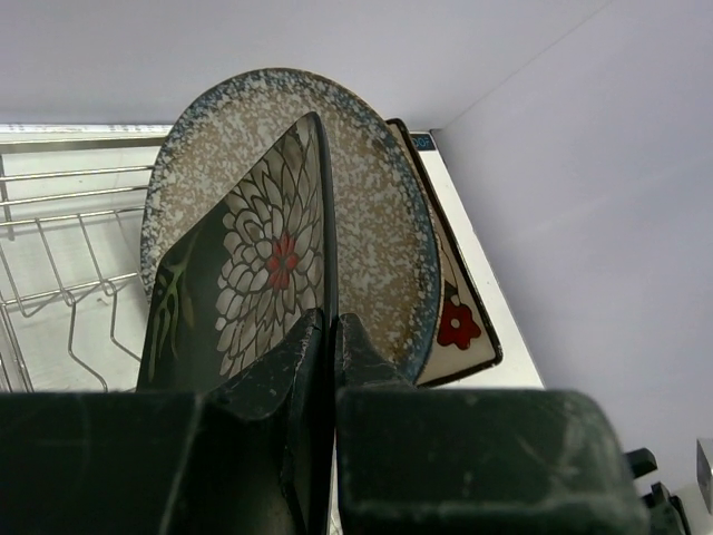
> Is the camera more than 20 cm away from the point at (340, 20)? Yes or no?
Yes
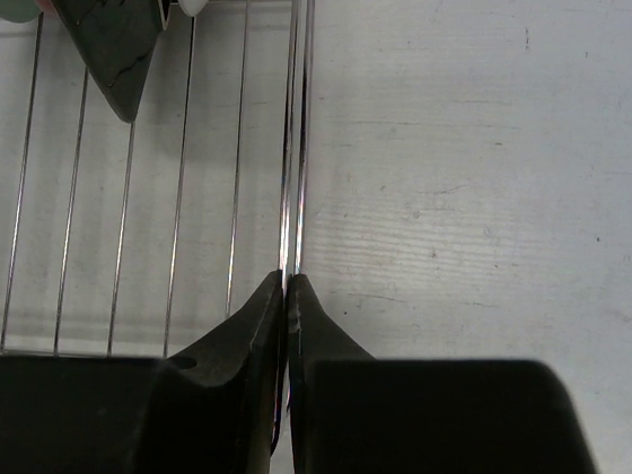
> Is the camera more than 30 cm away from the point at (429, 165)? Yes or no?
No
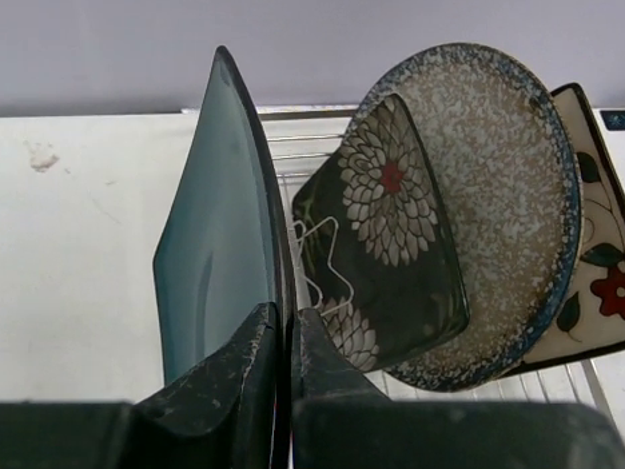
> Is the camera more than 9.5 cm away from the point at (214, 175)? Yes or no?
Yes
